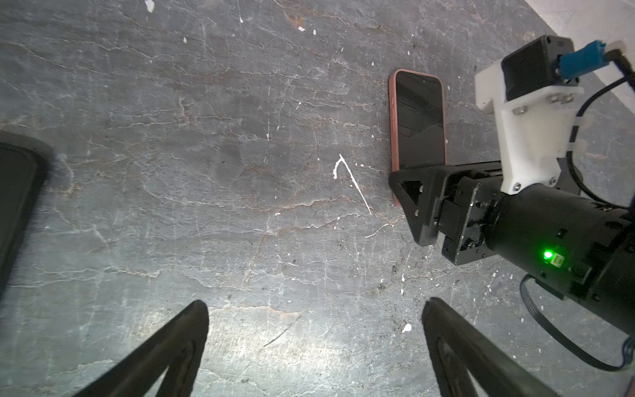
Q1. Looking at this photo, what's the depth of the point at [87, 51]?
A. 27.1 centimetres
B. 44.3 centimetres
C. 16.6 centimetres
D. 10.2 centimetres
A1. C.

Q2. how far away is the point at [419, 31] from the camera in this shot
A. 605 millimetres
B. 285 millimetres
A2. B.

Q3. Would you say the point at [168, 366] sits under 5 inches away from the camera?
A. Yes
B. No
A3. A.

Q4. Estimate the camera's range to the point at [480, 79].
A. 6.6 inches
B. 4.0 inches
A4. A.

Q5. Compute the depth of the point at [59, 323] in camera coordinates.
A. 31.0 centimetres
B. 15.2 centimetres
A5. B.

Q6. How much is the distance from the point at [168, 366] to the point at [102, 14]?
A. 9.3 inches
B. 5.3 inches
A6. A.

